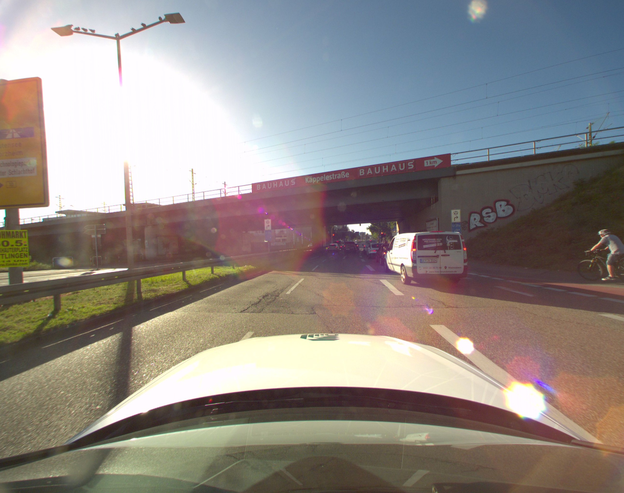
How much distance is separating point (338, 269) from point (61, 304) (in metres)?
10.0

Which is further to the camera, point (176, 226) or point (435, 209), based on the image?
point (176, 226)

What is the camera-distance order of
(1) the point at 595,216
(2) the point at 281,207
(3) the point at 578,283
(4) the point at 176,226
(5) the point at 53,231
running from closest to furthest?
(3) the point at 578,283 → (1) the point at 595,216 → (2) the point at 281,207 → (4) the point at 176,226 → (5) the point at 53,231

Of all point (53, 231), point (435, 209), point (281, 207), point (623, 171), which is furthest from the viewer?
point (53, 231)

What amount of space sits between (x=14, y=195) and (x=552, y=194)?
83.0 feet

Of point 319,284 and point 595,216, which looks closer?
point 319,284

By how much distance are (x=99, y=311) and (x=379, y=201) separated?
20.3m

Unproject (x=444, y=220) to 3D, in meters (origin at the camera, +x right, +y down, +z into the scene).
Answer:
(9.88, -1.87, 18.03)

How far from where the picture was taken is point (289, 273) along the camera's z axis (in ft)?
36.6

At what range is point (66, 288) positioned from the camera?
183 inches

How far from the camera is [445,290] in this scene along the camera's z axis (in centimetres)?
681

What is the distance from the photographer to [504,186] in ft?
54.4

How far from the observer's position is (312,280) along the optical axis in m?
8.95

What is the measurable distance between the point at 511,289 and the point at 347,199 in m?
17.1

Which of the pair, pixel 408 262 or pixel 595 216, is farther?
pixel 595 216

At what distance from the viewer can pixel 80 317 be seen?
440cm

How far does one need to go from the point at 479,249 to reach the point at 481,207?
4776 millimetres

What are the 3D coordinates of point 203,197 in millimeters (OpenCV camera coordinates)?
(-12748, -5225, 26252)

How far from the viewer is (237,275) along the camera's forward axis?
10.7 m

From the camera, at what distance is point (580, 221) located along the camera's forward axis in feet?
37.0

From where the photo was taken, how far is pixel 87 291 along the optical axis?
6.72 m

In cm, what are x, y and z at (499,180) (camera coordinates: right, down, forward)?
(1307, -455, 1667)

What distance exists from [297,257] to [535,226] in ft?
57.6
